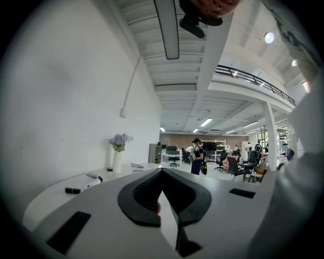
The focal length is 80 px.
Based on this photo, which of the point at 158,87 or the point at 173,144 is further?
the point at 173,144

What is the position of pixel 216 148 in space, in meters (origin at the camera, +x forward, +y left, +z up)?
(4.375, -3.606, -1.227)

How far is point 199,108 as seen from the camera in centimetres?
296.4

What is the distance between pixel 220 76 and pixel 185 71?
1.031m

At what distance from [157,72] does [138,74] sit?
0.659 m

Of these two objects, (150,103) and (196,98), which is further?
(196,98)

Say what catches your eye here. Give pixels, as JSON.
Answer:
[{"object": "table", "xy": [50, 203]}]

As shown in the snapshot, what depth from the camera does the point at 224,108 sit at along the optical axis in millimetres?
2698

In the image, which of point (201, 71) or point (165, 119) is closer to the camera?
point (201, 71)

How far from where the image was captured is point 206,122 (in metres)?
3.762

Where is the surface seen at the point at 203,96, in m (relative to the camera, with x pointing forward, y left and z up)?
(2.178, -1.370, 1.095)

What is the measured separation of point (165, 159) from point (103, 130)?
158.04 inches

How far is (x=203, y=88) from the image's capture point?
163.7 cm

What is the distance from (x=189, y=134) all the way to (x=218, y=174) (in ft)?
9.213

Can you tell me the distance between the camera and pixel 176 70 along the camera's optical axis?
1406 mm

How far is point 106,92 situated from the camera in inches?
21.28

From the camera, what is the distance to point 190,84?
69.69 inches

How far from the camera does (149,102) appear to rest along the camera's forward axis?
5.175 feet
